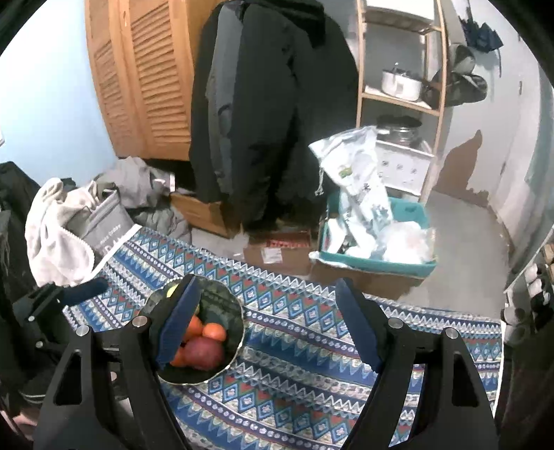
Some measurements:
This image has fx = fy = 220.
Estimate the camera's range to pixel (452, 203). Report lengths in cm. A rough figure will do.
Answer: 122 centimetres
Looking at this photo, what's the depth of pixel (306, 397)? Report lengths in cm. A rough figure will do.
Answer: 29 centimetres
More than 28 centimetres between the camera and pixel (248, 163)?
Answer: Yes
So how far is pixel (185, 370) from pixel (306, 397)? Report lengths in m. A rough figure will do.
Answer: 0.23 metres
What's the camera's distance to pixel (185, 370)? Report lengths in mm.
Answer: 322 millimetres
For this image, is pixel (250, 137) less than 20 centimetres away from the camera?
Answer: No
